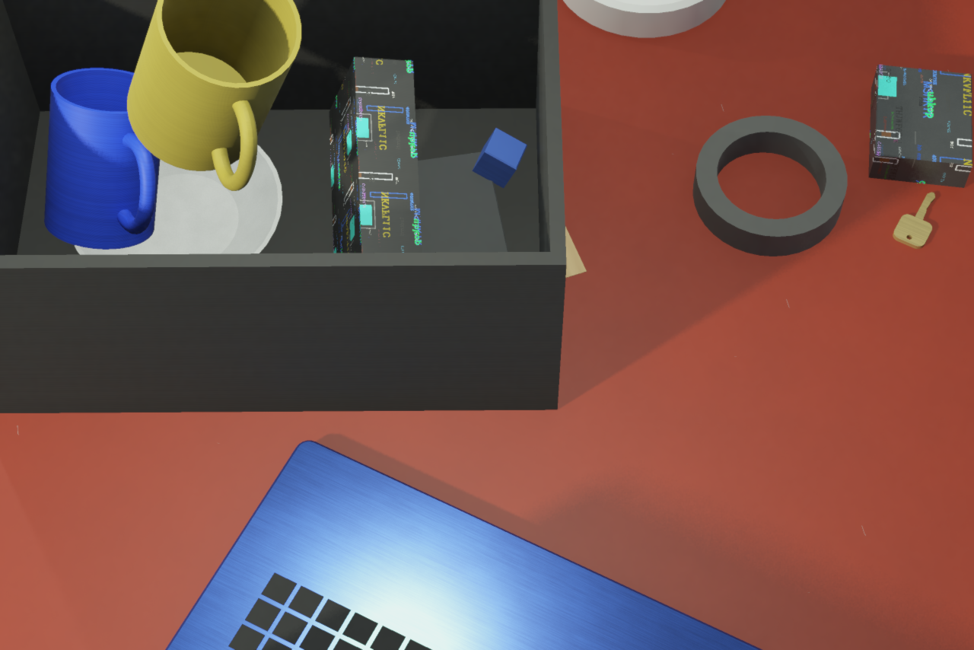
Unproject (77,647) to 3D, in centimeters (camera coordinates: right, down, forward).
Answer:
(-24.9, 19.6, 108.9)

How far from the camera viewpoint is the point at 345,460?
3.752 feet

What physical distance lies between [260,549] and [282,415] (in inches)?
4.04

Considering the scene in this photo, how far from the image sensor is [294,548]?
111.1cm

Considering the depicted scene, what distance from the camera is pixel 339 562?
3.629ft

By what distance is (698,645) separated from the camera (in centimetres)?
107.6

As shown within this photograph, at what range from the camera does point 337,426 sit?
1170 mm

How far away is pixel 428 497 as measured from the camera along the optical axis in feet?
3.706

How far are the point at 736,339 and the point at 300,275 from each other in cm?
32.4

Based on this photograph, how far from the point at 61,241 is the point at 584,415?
0.385 m

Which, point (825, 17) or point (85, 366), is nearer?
point (85, 366)

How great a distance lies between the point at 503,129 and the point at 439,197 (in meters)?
0.101

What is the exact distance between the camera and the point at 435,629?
1.082 metres

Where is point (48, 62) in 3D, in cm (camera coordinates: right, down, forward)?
(-30.9, -18.5, 126.1)

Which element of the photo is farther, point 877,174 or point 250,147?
point 877,174

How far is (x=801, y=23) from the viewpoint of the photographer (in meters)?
1.355

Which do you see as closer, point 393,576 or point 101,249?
point 393,576
